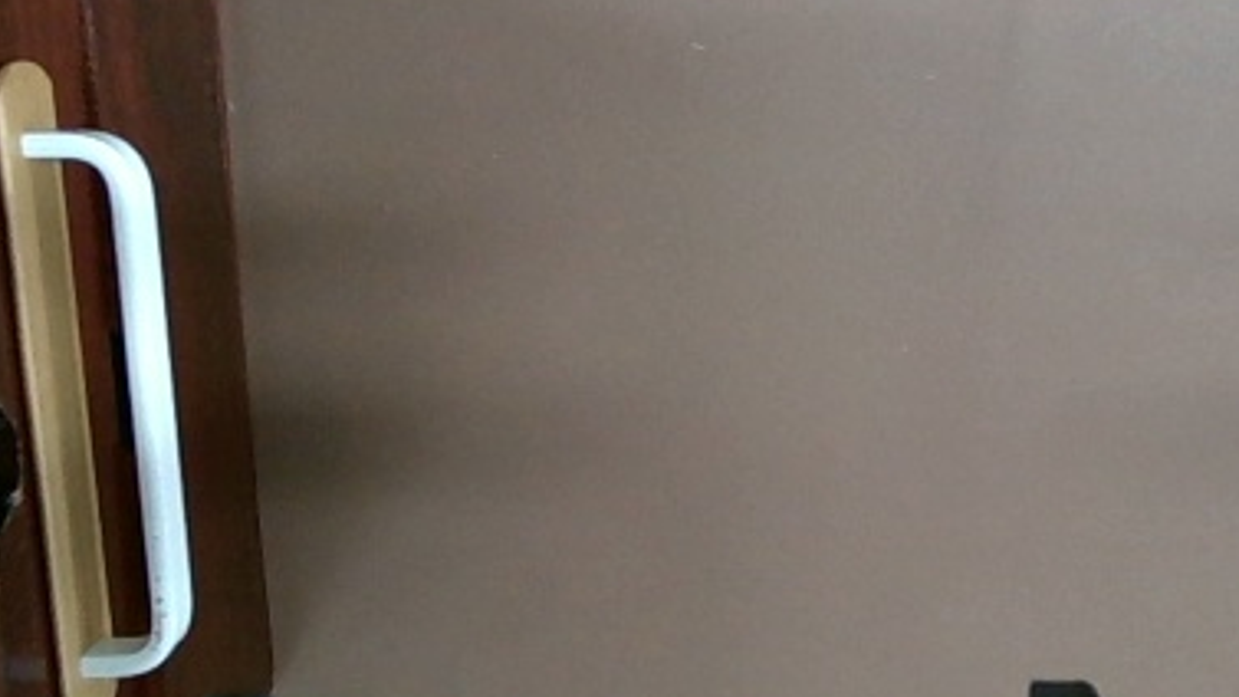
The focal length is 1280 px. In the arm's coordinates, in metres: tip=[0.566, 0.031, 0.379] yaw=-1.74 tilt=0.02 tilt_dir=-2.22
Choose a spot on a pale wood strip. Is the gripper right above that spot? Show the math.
Pale wood strip: at (34, 386)
Going straight down, the gripper lands at: (685, 204)
Offset right in the picture ≈ -0.187 m
Offset up in the picture ≈ -0.025 m
Picture right, in the arm's axes = (cos(yaw), sin(yaw)) = (cos(-1.74), sin(-1.74)) = (-0.168, -0.986)
Picture up, in the arm's axes = (-sin(yaw), cos(yaw)) = (0.986, -0.168)
Move = offset right × picture right + offset up × picture up = -0.187 × (-0.168, -0.986) + (-0.025) × (0.986, -0.168) = (0.007, 0.189) m
Target = tip + move = (0.566, 0.031) + (0.007, 0.189) = (0.573, 0.220) m
Distance to move = √(0.007² + 0.189²) = 0.189 m
Lined up (within 0.02 m)? 0.189 ≥ 0.02, so no
